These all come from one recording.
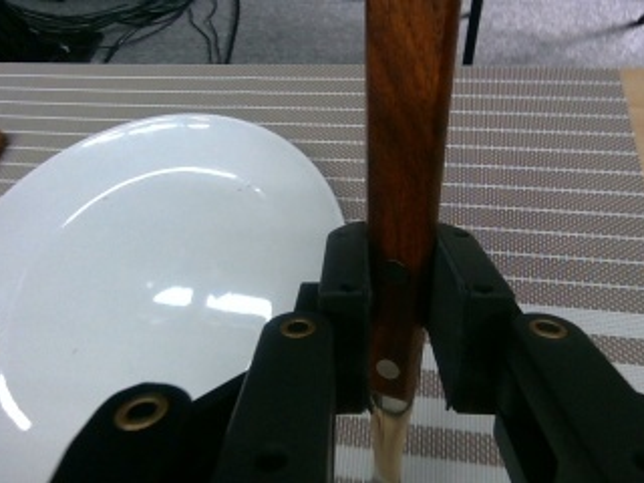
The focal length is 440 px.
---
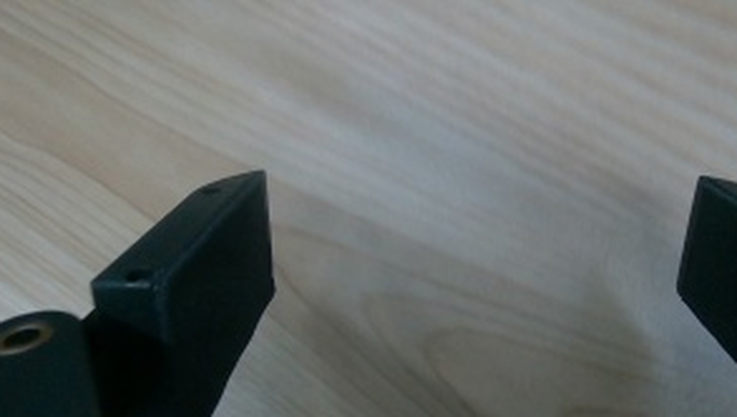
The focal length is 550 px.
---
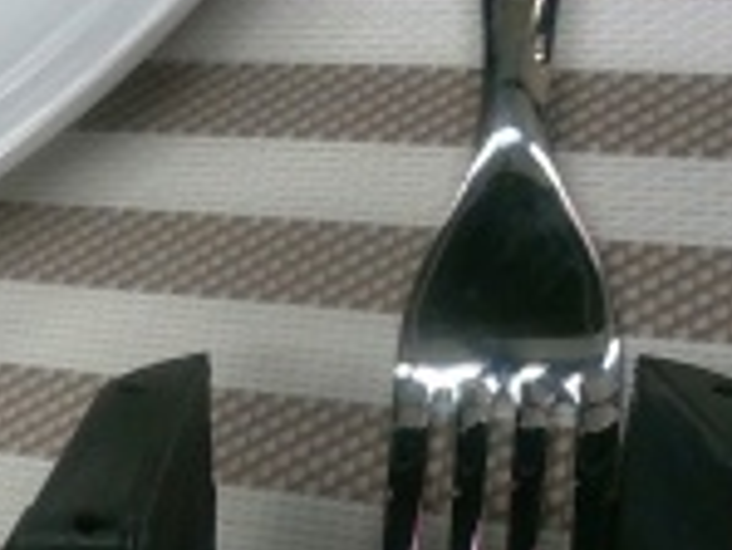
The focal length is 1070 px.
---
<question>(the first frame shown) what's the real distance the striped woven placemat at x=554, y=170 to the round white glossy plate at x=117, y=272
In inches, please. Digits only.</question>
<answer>9.0</answer>
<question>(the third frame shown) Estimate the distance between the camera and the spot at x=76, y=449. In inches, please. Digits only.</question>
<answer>3.2</answer>
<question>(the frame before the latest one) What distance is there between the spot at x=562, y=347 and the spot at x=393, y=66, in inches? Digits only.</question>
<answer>3.2</answer>
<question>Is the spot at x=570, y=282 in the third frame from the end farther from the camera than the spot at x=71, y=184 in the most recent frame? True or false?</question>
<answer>True</answer>
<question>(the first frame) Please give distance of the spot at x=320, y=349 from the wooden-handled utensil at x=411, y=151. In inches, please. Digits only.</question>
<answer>1.5</answer>
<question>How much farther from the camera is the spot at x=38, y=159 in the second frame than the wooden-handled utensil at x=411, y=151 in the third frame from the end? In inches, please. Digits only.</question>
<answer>2.5</answer>
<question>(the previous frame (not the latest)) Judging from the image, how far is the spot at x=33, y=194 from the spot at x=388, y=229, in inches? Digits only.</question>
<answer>3.4</answer>
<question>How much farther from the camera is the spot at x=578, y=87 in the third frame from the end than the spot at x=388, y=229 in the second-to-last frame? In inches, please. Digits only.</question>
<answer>4.5</answer>
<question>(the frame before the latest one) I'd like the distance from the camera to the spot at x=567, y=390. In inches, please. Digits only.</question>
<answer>4.3</answer>
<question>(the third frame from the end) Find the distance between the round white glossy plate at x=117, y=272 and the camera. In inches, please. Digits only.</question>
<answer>9.0</answer>
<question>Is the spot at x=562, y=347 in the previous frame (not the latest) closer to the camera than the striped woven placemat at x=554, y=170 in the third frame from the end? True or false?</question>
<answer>True</answer>
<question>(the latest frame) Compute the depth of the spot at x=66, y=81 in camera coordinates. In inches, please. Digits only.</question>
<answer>5.0</answer>
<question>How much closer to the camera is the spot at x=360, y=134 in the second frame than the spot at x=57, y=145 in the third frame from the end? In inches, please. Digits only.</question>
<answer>5.9</answer>
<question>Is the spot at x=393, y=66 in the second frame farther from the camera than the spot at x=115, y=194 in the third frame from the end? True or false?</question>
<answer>False</answer>
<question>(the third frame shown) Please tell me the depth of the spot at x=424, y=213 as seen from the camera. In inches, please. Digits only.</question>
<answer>5.1</answer>
